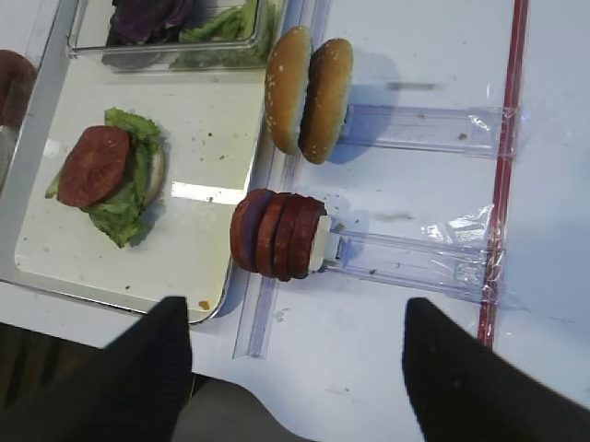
* **lateral gap from the jaws to the red strip:** Right 14.2 cm.
* **forward reach from the gripper tips to the red strip:** 18.0 cm.
